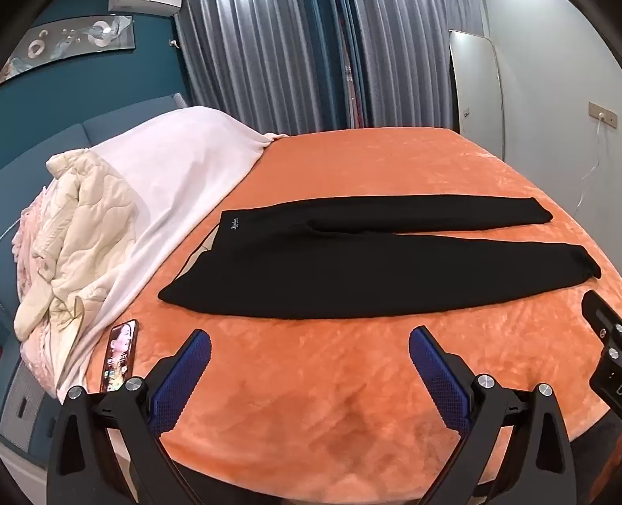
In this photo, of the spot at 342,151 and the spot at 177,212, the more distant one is the spot at 342,151.
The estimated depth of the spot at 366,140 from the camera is 47 inches.
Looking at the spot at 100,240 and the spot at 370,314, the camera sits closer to the spot at 370,314.
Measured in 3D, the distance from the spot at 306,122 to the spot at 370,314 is 85 inches.
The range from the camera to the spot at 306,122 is 81 inches.
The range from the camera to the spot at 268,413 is 9 inches.
